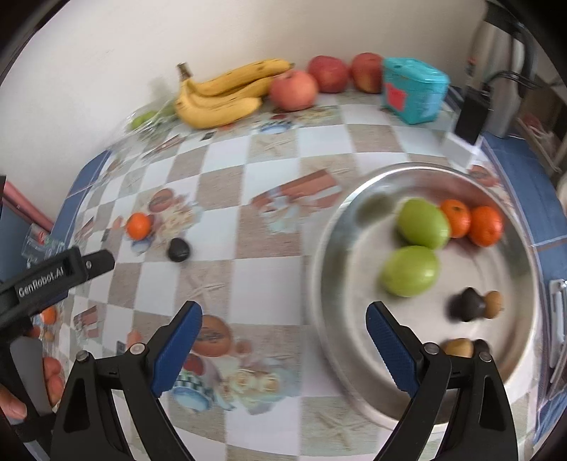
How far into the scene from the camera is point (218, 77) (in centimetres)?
29.0

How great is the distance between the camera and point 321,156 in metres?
0.237

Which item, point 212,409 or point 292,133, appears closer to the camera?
point 212,409

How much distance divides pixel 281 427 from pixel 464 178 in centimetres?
28.5

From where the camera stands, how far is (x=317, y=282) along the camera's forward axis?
0.491 feet

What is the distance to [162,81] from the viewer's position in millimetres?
332

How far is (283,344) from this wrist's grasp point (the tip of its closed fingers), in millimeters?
58

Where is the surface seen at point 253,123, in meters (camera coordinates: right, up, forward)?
(-0.044, 0.184, 0.296)

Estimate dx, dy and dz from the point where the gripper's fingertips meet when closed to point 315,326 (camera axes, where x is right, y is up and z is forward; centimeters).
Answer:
(2.1, -1.9, 0.7)

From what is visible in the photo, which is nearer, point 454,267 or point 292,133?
point 454,267

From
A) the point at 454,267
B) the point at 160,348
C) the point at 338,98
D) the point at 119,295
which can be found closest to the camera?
the point at 160,348

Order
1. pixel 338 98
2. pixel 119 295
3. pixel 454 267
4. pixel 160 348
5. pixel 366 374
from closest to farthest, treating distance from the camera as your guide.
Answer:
pixel 160 348, pixel 366 374, pixel 454 267, pixel 119 295, pixel 338 98

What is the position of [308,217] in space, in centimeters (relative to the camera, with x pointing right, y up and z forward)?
(2.5, 2.5, 20.8)

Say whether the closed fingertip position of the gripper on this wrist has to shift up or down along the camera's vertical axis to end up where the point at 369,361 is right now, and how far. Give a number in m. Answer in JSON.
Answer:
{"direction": "down", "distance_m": 0.054}

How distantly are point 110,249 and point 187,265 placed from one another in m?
0.176

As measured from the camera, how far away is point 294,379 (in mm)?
150

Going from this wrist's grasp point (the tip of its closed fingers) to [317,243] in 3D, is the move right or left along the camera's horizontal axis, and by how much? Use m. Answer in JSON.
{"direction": "right", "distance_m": 0.025}

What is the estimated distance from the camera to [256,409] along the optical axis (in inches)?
5.62

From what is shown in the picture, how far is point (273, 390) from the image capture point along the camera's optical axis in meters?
0.148

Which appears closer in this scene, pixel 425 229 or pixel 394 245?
pixel 425 229

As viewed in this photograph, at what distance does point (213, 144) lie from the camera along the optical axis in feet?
0.954

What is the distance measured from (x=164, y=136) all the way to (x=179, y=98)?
0.095m

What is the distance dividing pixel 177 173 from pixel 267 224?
180 millimetres

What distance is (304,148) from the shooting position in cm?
24.7

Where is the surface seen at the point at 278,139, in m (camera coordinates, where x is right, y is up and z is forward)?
(-0.006, 0.138, 0.265)

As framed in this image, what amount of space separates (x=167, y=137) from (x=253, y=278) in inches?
14.22

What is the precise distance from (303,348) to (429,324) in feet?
0.356
